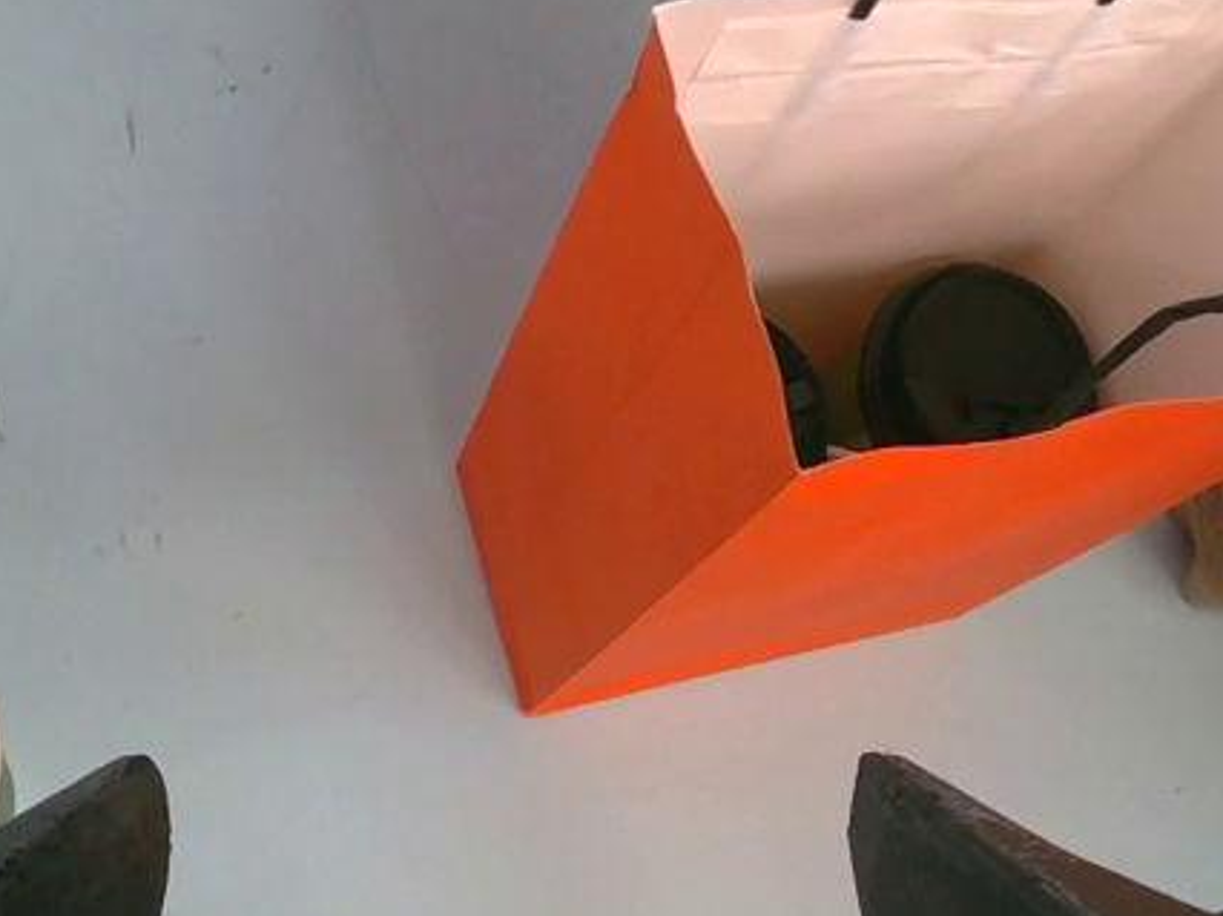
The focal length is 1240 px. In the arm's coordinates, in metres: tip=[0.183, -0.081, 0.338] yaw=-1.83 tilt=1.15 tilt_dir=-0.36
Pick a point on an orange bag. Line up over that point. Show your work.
Orange bag: at (1169, 145)
Where the gripper would land: (334, 897)
Error right in the image ≈ 0.244 m
Error up in the image ≈ 0.227 m
Image right, in the arm's axes = (cos(yaw), sin(yaw)) = (cos(-1.83), sin(-1.83)) = (-0.256, -0.967)
Image up, in the arm's axes = (-sin(yaw), cos(yaw)) = (0.967, -0.256)
Move = error right × image right + error up × image up = 0.244 × (-0.256, -0.967) + 0.227 × (0.967, -0.256) = (0.157, -0.294) m
Goal = tip + move = (0.183, -0.081) + (0.157, -0.294) = (0.340, -0.375) m
Distance to move = √(0.157² + (-0.294)²) = 0.333 m
Lined up already (within 0.02 m)? 0.333 ≥ 0.02, so no
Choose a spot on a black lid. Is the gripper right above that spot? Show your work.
Black lid: at (974, 354)
Where the gripper would land: (334, 897)
Error right in the image ≈ 0.202 m
Error up in the image ≈ 0.177 m
Image right, in the arm's axes = (cos(yaw), sin(yaw)) = (cos(-1.83), sin(-1.83)) = (-0.256, -0.967)
Image up, in the arm's axes = (-sin(yaw), cos(yaw)) = (0.967, -0.256)
Move = error right × image right + error up × image up = 0.202 × (-0.256, -0.967) + 0.177 × (0.967, -0.256) = (0.119, -0.241) m
Goal = tip + move = (0.183, -0.081) + (0.119, -0.241) = (0.302, -0.322) m
Distance to move = √(0.119² + (-0.241)²) = 0.269 m
Lined up (within 0.02 m)? 0.269 ≥ 0.02, so no
